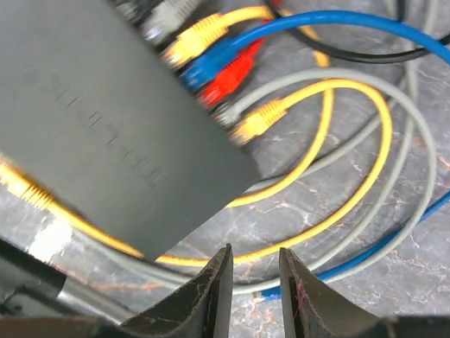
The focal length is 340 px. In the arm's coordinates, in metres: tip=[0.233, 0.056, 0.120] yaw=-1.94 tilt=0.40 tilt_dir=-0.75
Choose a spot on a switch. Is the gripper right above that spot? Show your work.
Switch: pixel (98, 130)
Going straight down, the gripper lands at: (237, 183)
Offset right in the image ≈ -0.076 m
Offset up in the image ≈ 0.040 m
Image right, in the arm's axes = (cos(yaw), sin(yaw)) = (cos(-1.94), sin(-1.94)) = (-0.361, -0.933)
Image up, in the arm's axes = (-sin(yaw), cos(yaw)) = (0.933, -0.361)
Move = offset right × image right + offset up × image up = -0.076 × (-0.361, -0.933) + 0.040 × (0.933, -0.361) = (0.065, 0.056) m
Goal = tip + move = (0.233, 0.056) + (0.065, 0.056) = (0.298, 0.112) m
Distance to move = √(0.065² + 0.056²) = 0.086 m
Lined up (within 0.02 m)? 0.086 ≥ 0.02, so no
